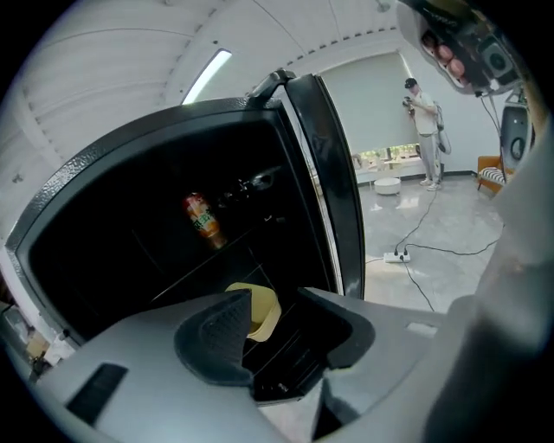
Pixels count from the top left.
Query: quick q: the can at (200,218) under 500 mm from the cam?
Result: Yes.
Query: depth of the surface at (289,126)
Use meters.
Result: Approx. 0.140 m.
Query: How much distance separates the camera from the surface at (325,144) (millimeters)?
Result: Approx. 139 mm.
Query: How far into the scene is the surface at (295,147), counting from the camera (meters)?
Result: Approx. 0.151 m.
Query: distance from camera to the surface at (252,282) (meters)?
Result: Approx. 0.441 m.
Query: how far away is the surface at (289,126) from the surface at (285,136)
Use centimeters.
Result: Approx. 1.3 cm.
